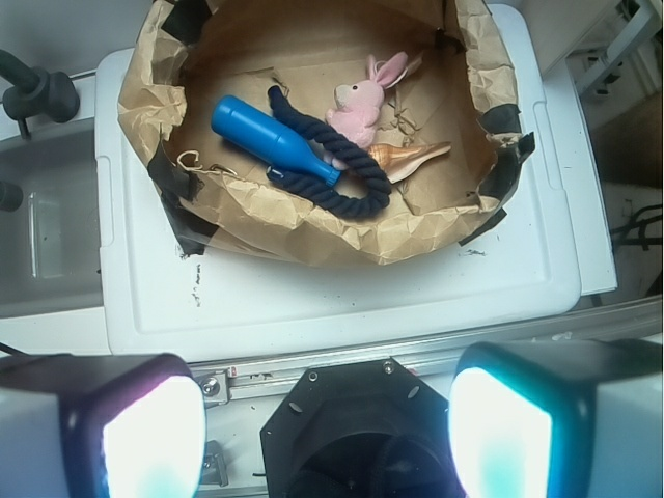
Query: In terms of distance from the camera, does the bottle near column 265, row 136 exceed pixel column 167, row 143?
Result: yep
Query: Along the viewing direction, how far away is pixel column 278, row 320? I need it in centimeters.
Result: 29.3 centimeters
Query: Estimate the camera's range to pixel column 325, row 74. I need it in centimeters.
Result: 30.5 centimeters
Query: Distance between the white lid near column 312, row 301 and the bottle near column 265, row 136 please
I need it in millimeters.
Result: 141 millimeters
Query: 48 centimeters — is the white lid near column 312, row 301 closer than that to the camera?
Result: yep
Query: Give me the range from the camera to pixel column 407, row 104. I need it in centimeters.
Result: 29.8 centimeters
